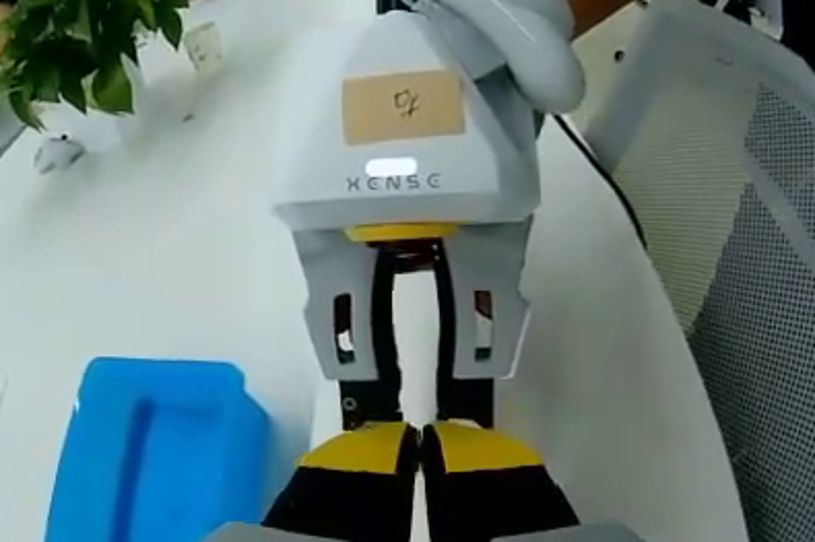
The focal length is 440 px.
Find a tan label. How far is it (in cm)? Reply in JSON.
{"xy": [393, 106], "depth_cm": 8.8}
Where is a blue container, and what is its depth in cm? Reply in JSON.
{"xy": [164, 460], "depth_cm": 21.2}
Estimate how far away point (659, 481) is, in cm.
17.6
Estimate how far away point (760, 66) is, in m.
0.219
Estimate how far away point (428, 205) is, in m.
0.089
